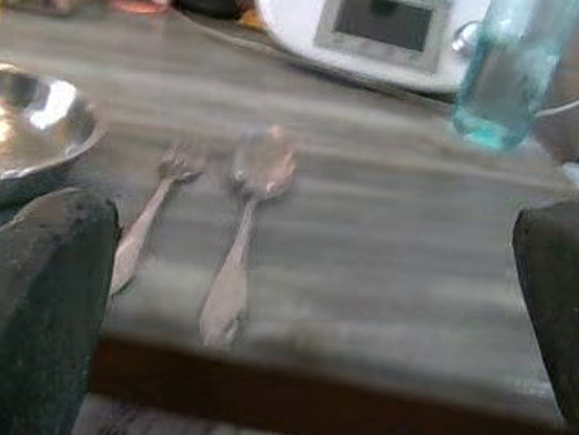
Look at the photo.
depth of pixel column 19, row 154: 32.4 centimeters
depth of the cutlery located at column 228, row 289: 28.0 centimeters
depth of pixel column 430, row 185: 44.3 centimeters
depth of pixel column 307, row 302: 28.7 centimeters
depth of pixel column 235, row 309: 27.0 centimeters
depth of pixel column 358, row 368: 26.6 centimeters
